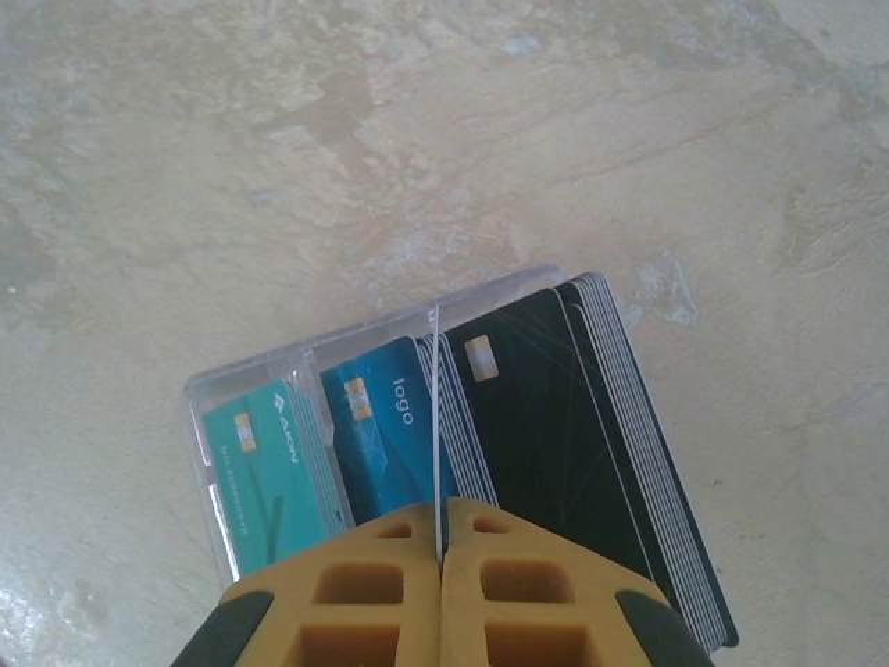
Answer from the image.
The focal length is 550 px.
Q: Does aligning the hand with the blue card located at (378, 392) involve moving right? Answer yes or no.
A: No
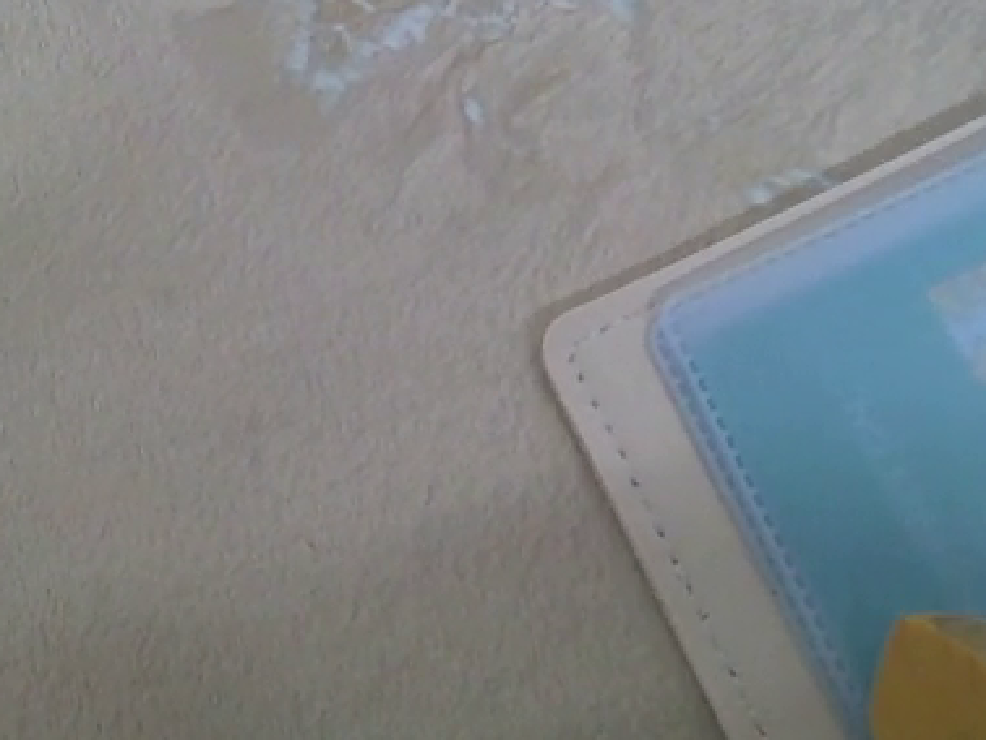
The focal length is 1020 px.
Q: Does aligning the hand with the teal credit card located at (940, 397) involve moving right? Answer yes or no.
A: Yes
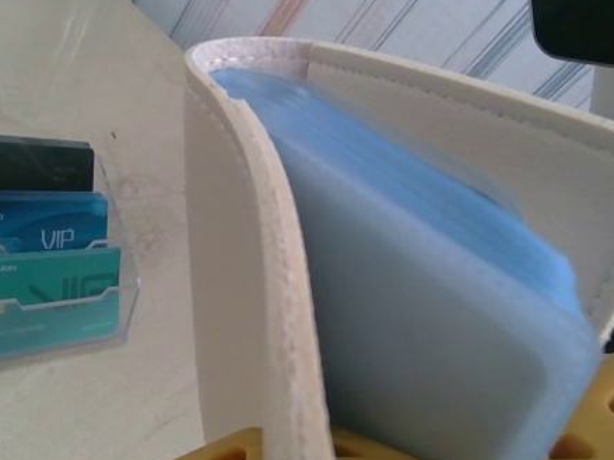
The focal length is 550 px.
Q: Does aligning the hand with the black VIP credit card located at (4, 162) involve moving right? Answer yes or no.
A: No
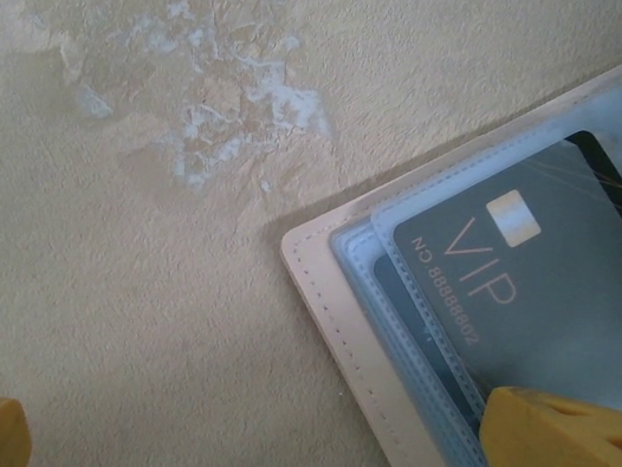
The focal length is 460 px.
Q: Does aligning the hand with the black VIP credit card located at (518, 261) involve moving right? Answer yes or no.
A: Yes
